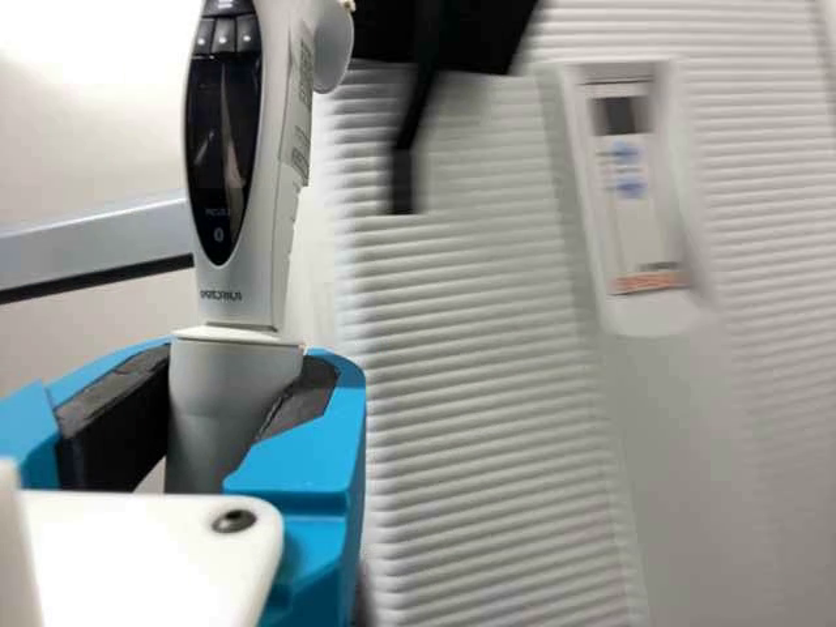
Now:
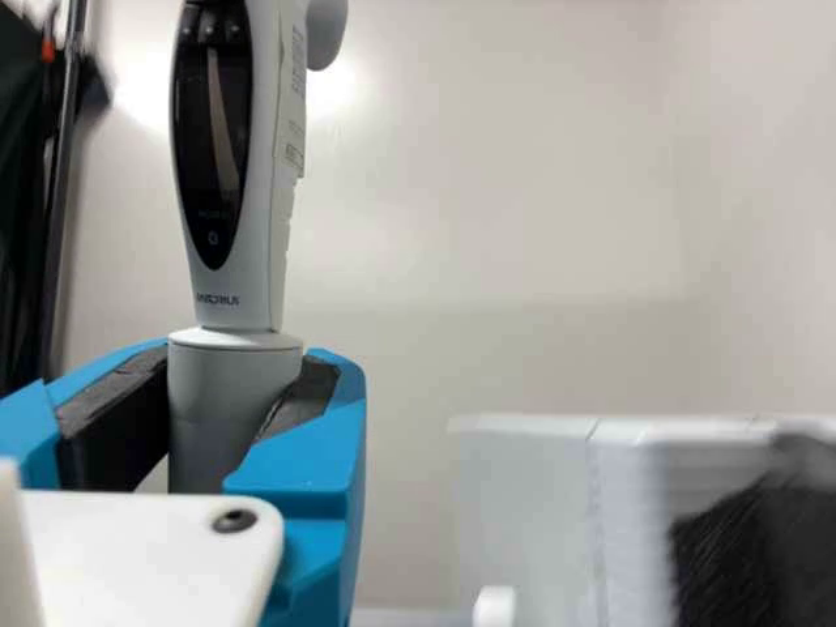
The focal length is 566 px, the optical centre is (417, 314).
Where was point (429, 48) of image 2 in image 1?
out of view
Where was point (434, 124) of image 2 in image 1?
out of view
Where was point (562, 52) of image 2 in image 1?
out of view
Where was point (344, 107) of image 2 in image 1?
out of view
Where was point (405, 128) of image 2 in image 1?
out of view
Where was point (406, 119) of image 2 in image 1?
out of view
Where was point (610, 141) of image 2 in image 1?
out of view
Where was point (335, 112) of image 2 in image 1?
out of view
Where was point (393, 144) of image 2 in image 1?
out of view
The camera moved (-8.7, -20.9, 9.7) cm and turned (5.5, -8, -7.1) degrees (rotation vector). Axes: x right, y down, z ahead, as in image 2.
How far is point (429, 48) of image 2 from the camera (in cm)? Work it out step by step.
In image 1: out of view, so can't triangulate
Depth by eye ~ 67.8 cm
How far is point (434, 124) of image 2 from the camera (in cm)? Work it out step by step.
In image 1: out of view, so can't triangulate
Depth by eye ~ 66.1 cm
